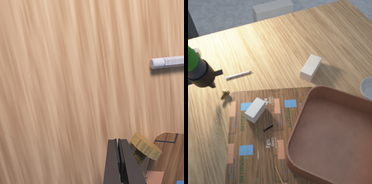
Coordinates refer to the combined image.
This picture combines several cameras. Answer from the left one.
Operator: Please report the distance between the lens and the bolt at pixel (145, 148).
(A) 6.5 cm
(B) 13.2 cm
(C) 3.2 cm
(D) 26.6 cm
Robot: B
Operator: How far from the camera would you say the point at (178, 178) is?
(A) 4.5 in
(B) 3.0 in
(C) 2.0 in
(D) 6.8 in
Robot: D
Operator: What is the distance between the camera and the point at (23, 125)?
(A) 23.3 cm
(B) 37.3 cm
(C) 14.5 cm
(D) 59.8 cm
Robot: C
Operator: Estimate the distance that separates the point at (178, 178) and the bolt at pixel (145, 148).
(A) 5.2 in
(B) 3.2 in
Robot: B
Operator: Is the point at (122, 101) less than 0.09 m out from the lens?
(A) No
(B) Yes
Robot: A
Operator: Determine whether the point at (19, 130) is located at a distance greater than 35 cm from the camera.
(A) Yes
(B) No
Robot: B
